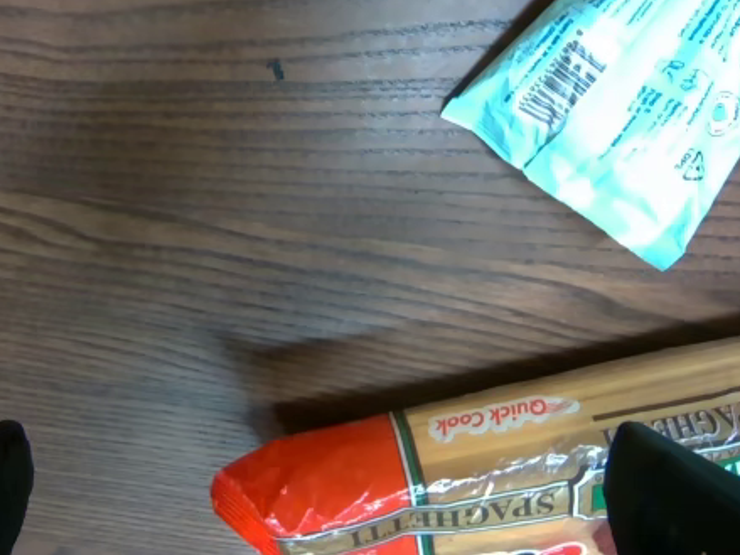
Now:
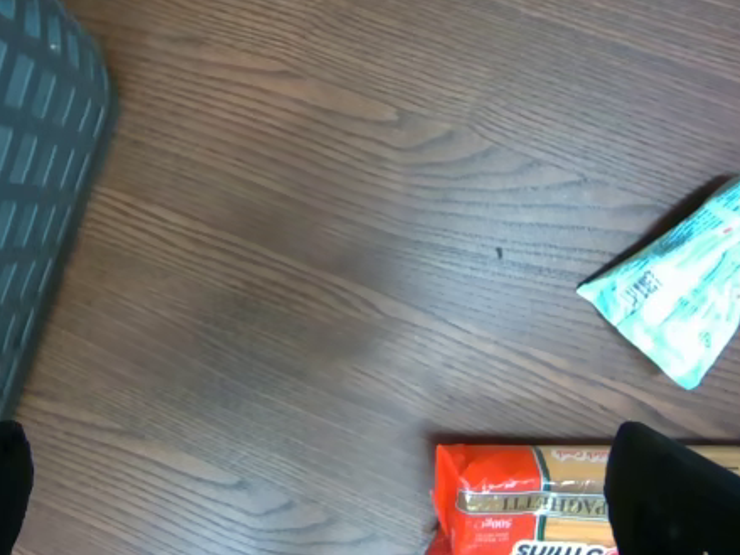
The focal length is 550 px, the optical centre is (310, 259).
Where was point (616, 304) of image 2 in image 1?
[516, 127]
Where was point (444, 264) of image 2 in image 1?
[175, 118]
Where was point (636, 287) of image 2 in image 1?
[550, 86]
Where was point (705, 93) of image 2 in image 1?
out of view
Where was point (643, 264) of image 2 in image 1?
[560, 30]
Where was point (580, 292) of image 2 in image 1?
[449, 116]
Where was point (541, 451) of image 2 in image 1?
[411, 427]
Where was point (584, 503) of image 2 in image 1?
[491, 508]
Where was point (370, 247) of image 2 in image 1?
[23, 117]
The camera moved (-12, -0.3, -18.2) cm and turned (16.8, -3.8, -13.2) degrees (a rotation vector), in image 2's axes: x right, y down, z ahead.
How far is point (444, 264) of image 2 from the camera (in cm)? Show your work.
In image 1: (175, 118)
Lens distortion: small
Corrected for the turn = (175, 118) rotated by (-16.8, 3.8, 13.2) degrees = (233, 260)
Parallax in x = 233 - 444 = -211 px
Pixels from centre = 233 - 310 = -77 px
Depth = (focal length · move right - pixels from centre · move ahead) / parallax = (550 · (-12) - (-77) · (-18.2)) / (-211) = (-6600 - 1401.4) / (-211) = -8001.4 / (-211) = 37.9 cm
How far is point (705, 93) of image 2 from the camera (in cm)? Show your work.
In image 1: out of view, so can't triangulate
Depth ≈ 35.7 cm
